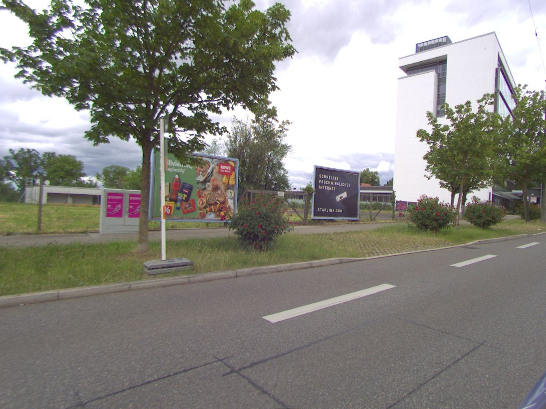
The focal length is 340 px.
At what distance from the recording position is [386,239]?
12.9 metres

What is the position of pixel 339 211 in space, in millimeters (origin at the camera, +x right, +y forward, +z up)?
(3821, 19353, -361)

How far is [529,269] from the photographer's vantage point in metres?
7.78

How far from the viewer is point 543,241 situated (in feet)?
45.7

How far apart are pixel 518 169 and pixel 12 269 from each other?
1133 inches

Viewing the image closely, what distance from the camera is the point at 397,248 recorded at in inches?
413

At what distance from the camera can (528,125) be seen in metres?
23.1

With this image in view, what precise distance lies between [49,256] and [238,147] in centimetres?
3401

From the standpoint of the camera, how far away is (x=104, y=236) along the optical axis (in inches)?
440

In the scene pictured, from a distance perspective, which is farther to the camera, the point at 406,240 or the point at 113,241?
the point at 406,240

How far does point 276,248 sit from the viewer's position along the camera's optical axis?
9551 mm

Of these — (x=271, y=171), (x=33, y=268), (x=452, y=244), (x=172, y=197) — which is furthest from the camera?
(x=271, y=171)

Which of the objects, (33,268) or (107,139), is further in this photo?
(107,139)

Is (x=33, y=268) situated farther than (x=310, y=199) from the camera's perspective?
No

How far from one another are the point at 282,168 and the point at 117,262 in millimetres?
40789

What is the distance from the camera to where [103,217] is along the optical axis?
1200 centimetres

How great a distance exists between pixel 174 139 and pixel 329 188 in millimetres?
11903

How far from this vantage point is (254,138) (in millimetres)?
41033

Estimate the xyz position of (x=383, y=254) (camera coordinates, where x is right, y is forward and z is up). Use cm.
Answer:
(317, 962, -138)

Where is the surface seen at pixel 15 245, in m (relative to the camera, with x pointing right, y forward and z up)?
(-6.01, 8.19, -0.91)

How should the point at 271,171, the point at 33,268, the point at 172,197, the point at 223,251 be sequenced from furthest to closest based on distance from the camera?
the point at 271,171 → the point at 172,197 → the point at 223,251 → the point at 33,268

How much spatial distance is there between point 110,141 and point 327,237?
773 cm

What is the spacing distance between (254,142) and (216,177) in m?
29.7
